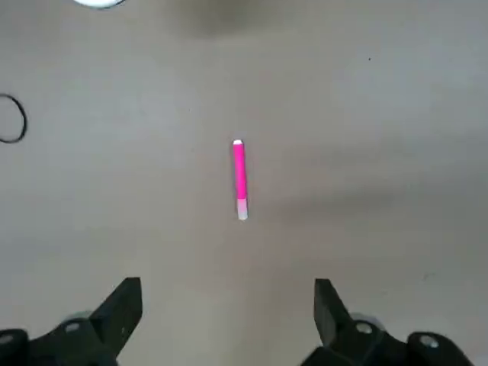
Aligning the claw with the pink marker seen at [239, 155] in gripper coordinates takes 0.3 in left and 2.3 in up.
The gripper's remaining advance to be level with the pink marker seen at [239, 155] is 13.2 in.
